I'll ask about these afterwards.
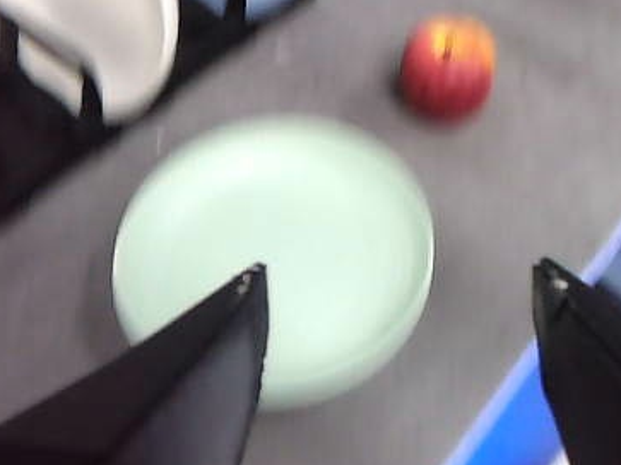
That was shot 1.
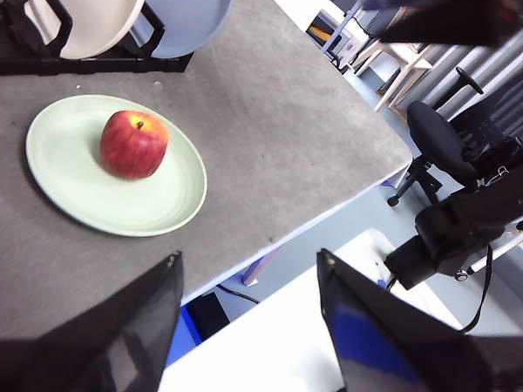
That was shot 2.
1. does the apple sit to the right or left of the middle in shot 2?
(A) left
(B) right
A
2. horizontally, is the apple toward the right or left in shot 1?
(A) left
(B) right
B
